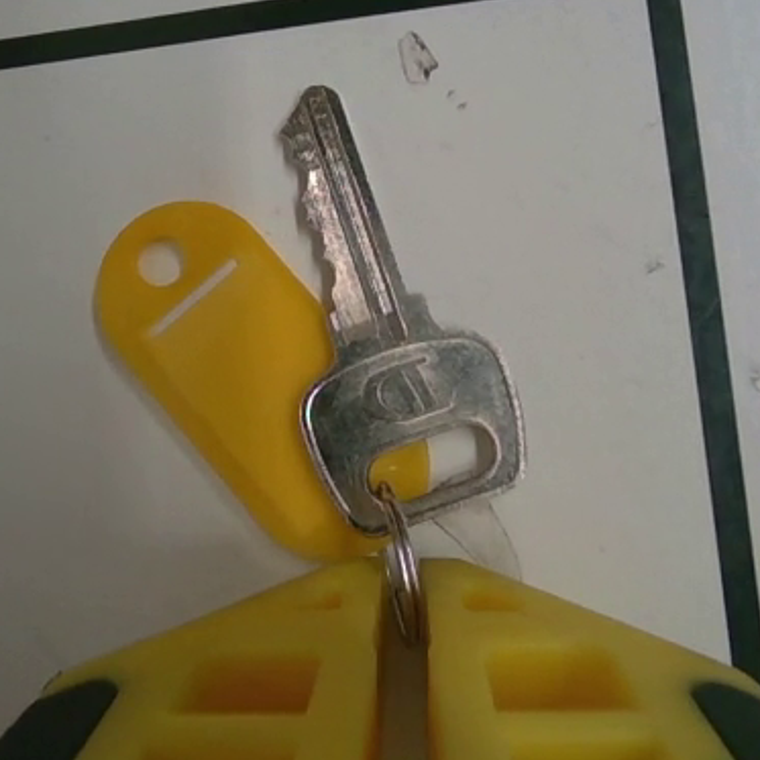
**When passing the yellow tag near (225, 341) over to the key near (406, 382), does the object travel leftward in the photo?**
No.

**Suppose an object were set at the exact midpoint of the key near (406, 382) and the yellow tag near (225, 341). Would it show up right of the key near (406, 382) in the image?**
No.

